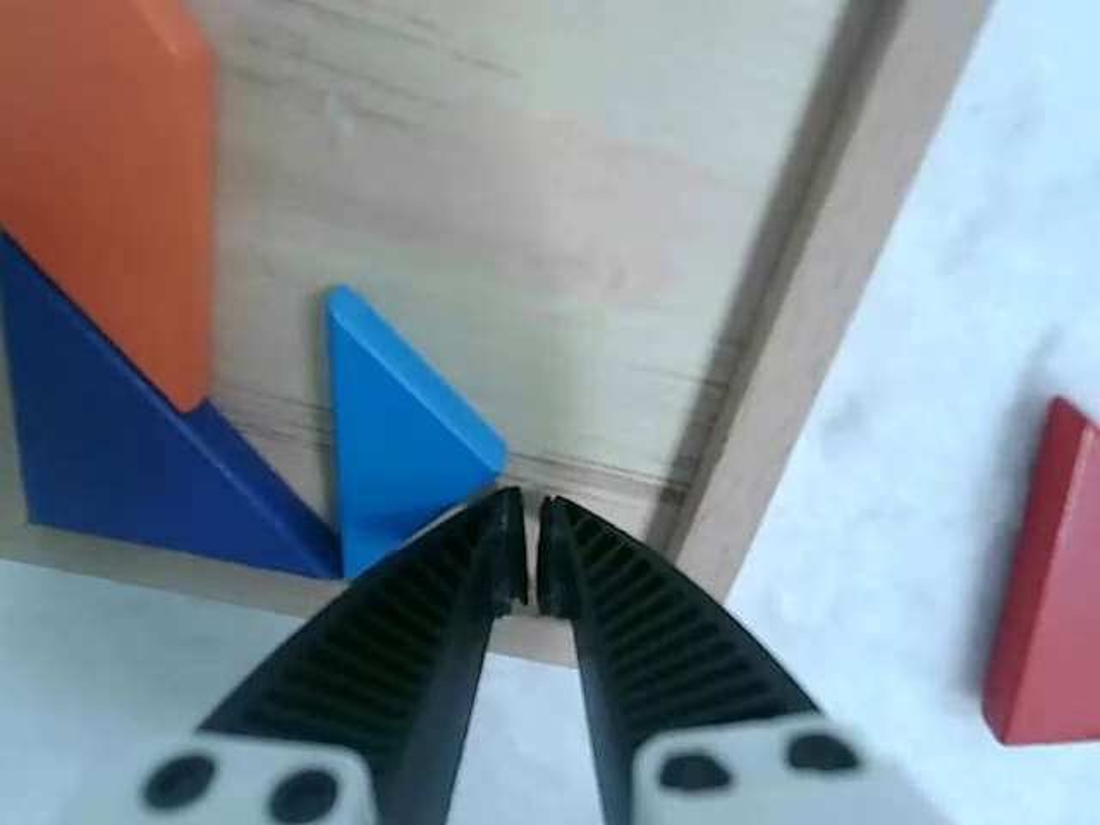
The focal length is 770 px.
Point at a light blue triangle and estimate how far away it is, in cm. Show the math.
Pixel: (397, 451)
Edges: (331, 434), (489, 426)
Span in the image = √((489 - 331)² + (434 - 426)²) = 158 px
True span ≈ 2.3 cm
Depth = focal length × true span / span in the image = 770 × 2.3 / 158 = 11.2 cm
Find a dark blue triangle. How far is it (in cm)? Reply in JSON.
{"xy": [119, 466], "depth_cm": 11.8}
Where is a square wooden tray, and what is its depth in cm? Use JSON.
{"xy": [808, 294], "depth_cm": 10.4}
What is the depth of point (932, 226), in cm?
10.5
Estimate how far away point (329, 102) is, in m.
0.099
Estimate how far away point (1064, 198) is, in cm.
10.2
